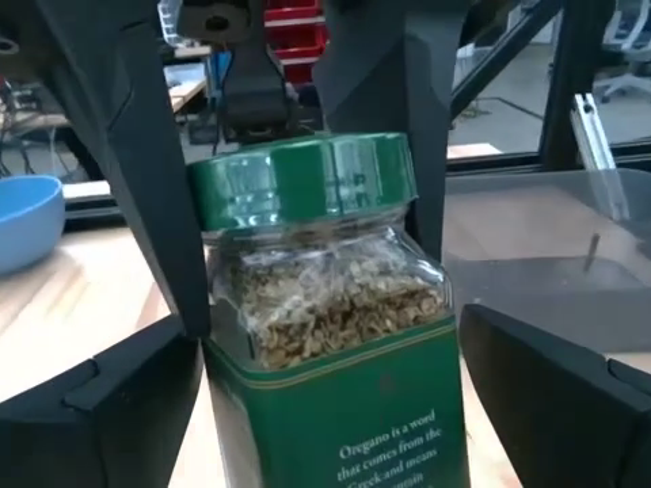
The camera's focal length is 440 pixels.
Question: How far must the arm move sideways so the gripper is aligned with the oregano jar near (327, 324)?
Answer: 0.2 inches left.

